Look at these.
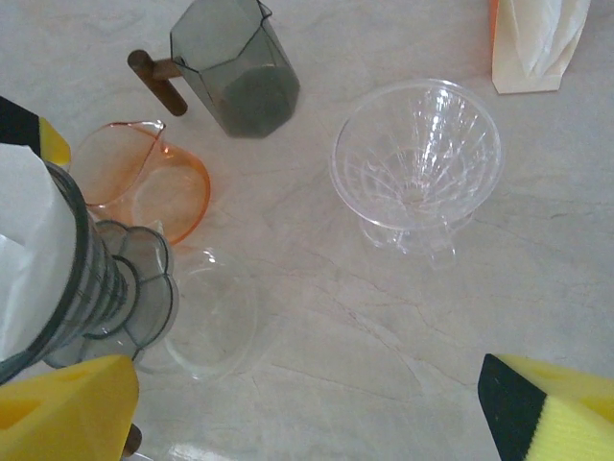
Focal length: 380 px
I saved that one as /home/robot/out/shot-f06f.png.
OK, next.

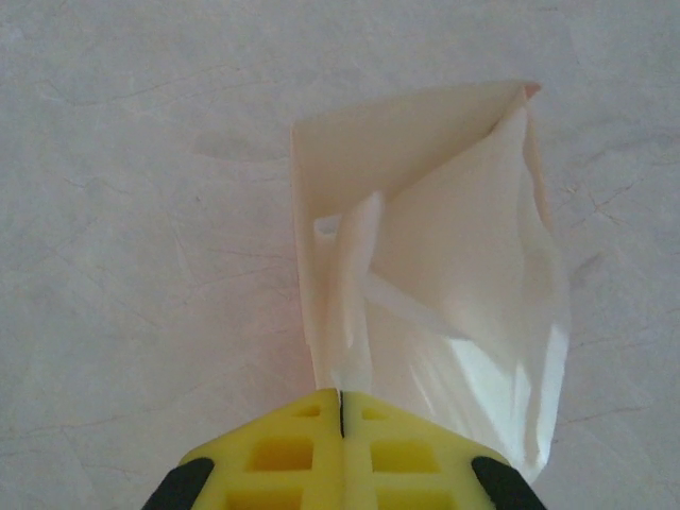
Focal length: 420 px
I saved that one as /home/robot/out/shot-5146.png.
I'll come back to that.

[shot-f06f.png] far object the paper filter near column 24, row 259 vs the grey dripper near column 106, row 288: grey dripper
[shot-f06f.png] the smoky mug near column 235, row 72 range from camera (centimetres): 29.5
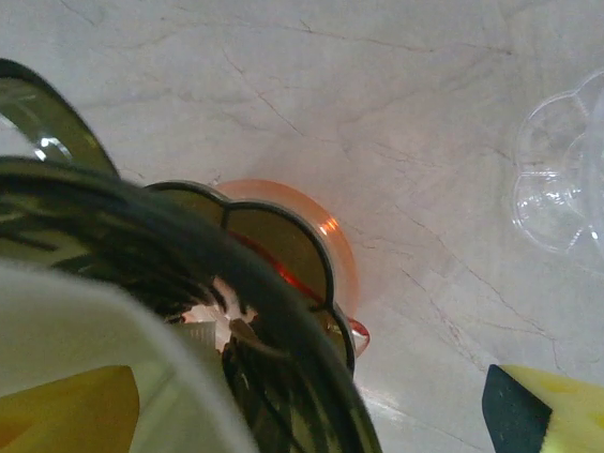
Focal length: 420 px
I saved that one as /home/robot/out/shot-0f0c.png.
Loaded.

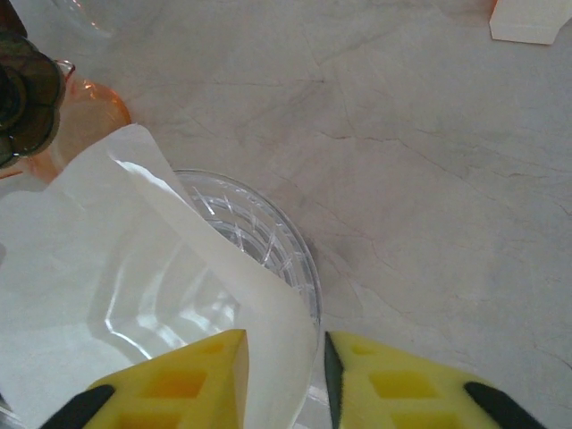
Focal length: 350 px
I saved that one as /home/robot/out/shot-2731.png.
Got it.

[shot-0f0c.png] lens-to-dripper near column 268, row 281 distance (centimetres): 5.4
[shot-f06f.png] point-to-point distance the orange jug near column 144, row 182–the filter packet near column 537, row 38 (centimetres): 37.4
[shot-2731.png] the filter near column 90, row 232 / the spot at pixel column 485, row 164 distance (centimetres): 28.2
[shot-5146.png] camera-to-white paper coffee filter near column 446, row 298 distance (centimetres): 18.5
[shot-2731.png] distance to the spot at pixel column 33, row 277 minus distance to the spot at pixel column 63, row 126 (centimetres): -21.1
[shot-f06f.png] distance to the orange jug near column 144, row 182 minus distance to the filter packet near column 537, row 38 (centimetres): 11.0
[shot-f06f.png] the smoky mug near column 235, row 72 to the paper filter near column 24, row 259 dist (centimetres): 21.6
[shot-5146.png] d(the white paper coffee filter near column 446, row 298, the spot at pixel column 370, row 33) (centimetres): 13.5
